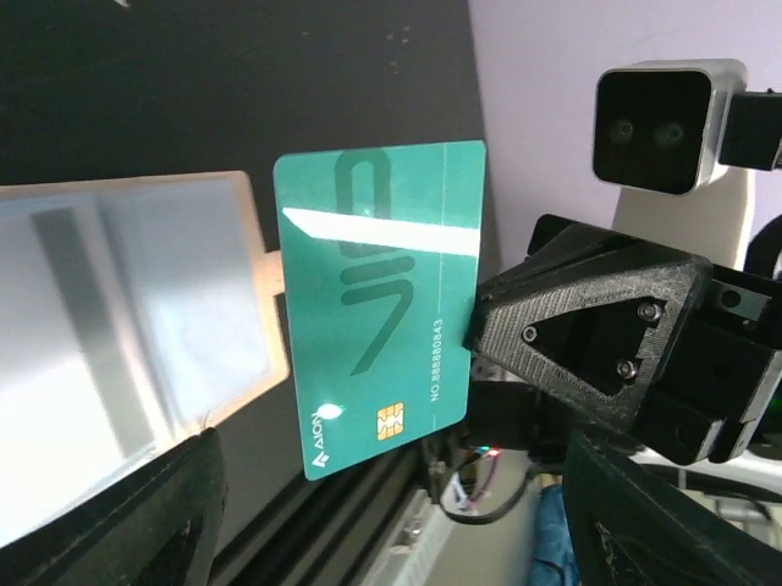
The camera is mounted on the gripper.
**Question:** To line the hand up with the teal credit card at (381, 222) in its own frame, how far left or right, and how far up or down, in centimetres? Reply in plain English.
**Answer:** Go 0.4 cm left and 3.9 cm up.

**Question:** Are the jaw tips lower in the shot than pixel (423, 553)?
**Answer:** No.

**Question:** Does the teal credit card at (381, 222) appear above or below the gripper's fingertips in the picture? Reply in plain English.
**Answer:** In the picture, the teal credit card at (381, 222) is above the gripper's fingertips.

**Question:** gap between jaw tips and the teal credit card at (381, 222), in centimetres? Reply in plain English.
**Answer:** Close to 5.2 cm.

